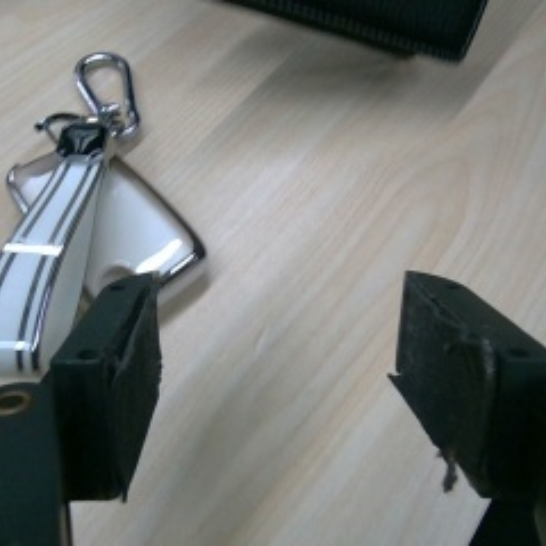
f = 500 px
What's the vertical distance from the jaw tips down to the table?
43 mm
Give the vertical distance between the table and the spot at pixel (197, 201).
0 mm
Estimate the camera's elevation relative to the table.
148 mm
